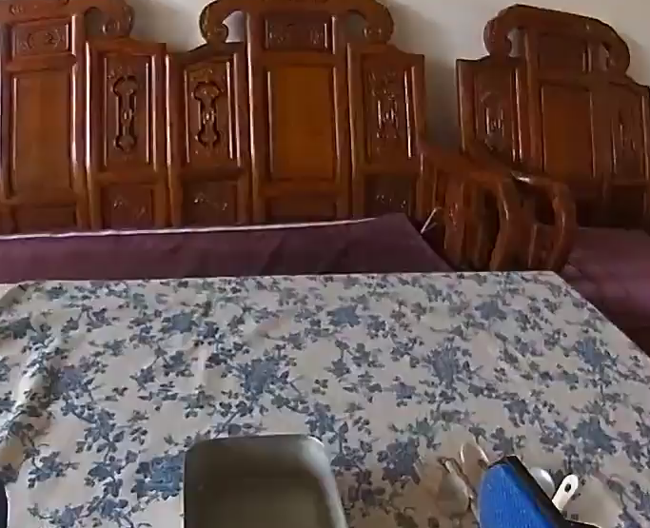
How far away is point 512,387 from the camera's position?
68.1 centimetres

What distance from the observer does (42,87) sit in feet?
4.669

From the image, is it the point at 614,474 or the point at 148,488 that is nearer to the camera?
the point at 148,488

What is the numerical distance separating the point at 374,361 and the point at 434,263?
643 mm

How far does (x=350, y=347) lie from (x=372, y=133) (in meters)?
0.951

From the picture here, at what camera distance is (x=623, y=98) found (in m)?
1.656

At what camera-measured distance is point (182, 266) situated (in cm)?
127.0

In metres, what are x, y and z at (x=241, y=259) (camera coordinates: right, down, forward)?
(-0.188, -0.011, 1.308)

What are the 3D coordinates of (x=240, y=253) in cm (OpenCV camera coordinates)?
(-19.4, -2.4, 133.5)

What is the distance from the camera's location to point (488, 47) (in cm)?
159.9

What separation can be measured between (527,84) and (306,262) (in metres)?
0.892

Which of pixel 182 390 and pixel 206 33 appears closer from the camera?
pixel 182 390

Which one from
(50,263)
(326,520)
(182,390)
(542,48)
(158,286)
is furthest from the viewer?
(542,48)

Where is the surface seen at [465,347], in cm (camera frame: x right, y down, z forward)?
(19.1, 10.9, 76.6)

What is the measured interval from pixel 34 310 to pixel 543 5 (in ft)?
5.350

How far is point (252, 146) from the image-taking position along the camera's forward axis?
60.39 inches

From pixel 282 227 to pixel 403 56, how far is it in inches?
23.19

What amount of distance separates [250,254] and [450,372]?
72.4 cm

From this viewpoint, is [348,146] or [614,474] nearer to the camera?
[614,474]

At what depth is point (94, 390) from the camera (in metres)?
0.625

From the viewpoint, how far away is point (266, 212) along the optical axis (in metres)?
1.565

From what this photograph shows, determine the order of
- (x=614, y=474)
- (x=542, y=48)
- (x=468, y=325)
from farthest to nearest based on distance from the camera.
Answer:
(x=542, y=48), (x=468, y=325), (x=614, y=474)

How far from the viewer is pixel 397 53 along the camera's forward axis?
60.97 inches
